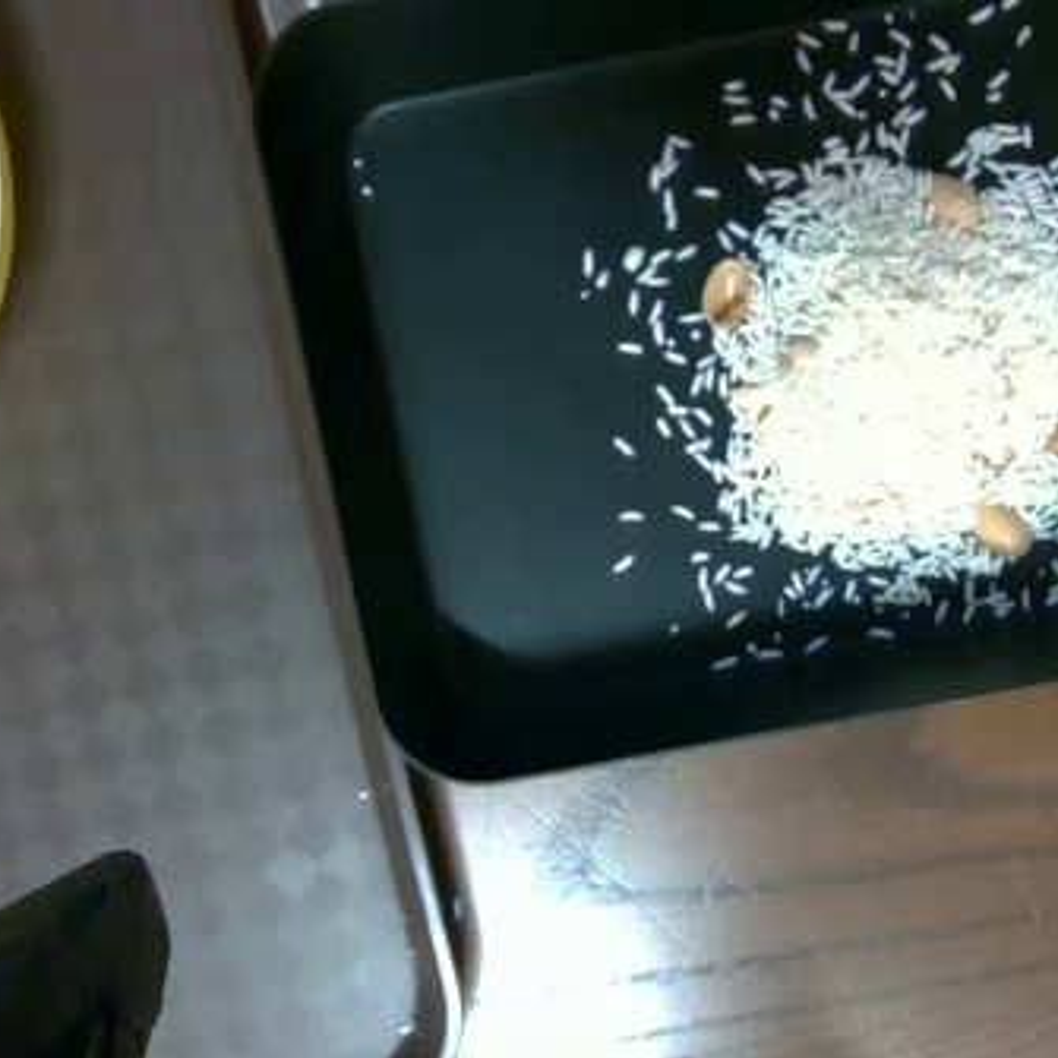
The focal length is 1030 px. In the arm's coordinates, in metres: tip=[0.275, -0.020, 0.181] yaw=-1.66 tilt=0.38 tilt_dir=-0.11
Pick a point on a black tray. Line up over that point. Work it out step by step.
Black tray: pixel (541, 677)
Spot straight below the gripper: (645, 653)
Error right in the picture ≈ -0.028 m
Error up in the picture ≈ -0.008 m
Picture right, in the arm's axes = (cos(yaw), sin(yaw)) = (cos(-1.66), sin(-1.66)) = (-0.089, -0.996)
Picture up, in the arm's axes = (-sin(yaw), cos(yaw)) = (0.996, -0.089)
Move = error right × picture right + error up × picture up = -0.028 × (-0.089, -0.996) + (-0.008) × (0.996, -0.089) = (-0.005, 0.029) m
Goal = tip + move = (0.275, -0.020) + (-0.005, 0.029) = (0.270, 0.009) m
Length of the move = √((-0.005)² + 0.029²) = 0.029 m
Already lined up (within 0.02 m)? 0.029 ≥ 0.02, so no
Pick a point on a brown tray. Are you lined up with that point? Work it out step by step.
Brown tray: pixel (14, 677)
Spot straight below the gripper: (645, 653)
Error right in the picture ≈ -0.178 m
Error up in the picture ≈ -0.008 m
Picture right, in the arm's axes = (cos(yaw), sin(yaw)) = (cos(-1.66), sin(-1.66)) = (-0.089, -0.996)
Picture up, in the arm's axes = (-sin(yaw), cos(yaw)) = (0.996, -0.089)
Move = error right × picture right + error up × picture up = -0.178 × (-0.089, -0.996) + (-0.008) × (0.996, -0.089) = (0.008, 0.178) m
Goal = tip + move = (0.275, -0.020) + (0.008, 0.178) = (0.283, 0.158) m
Length of the move = √(0.008² + 0.178²) = 0.178 m
Lined up (within 0.02 m)? 0.178 ≥ 0.02, so no
